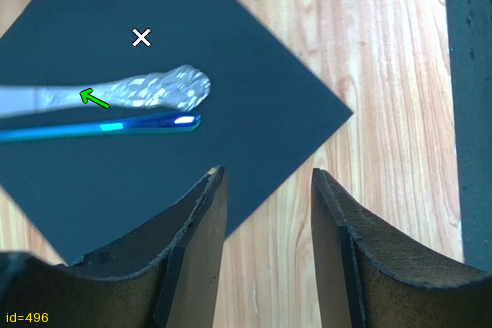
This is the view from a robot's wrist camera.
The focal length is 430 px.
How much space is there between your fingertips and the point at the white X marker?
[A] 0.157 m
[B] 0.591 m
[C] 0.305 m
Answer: A
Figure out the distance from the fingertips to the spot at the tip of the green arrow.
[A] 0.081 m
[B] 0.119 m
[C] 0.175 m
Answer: C
